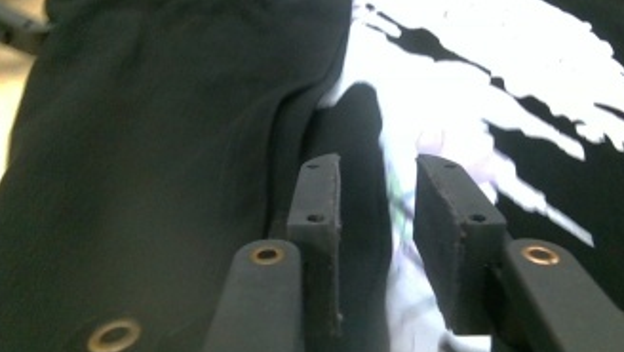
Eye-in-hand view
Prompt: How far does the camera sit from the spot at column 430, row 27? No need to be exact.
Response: 20 cm

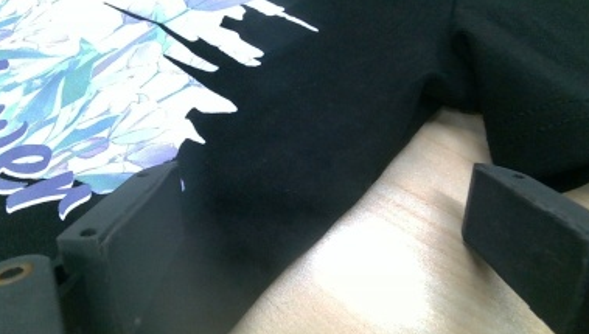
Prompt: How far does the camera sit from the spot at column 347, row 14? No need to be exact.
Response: 14 cm

